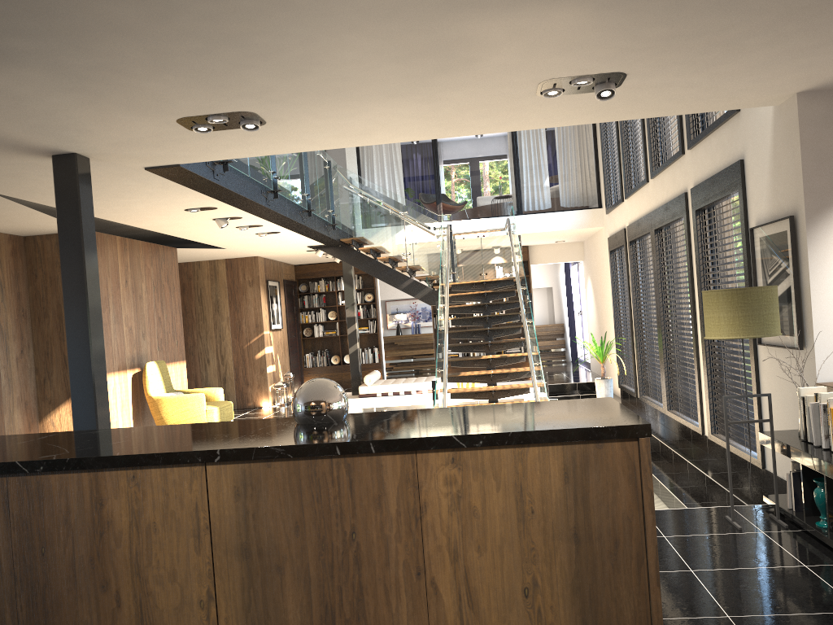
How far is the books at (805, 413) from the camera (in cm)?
437.3
